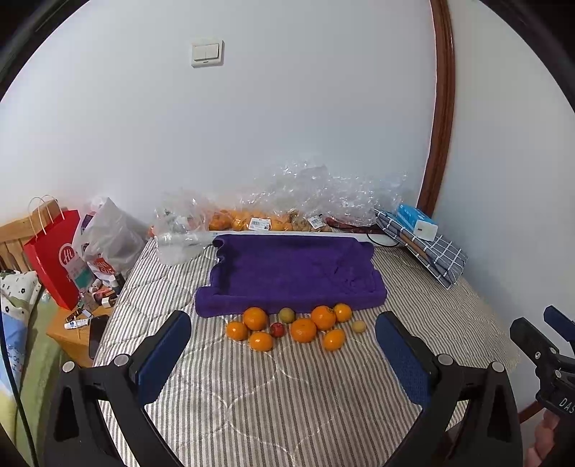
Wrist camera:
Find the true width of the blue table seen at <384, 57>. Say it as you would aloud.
Can't see any blue table
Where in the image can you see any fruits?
<294, 327>
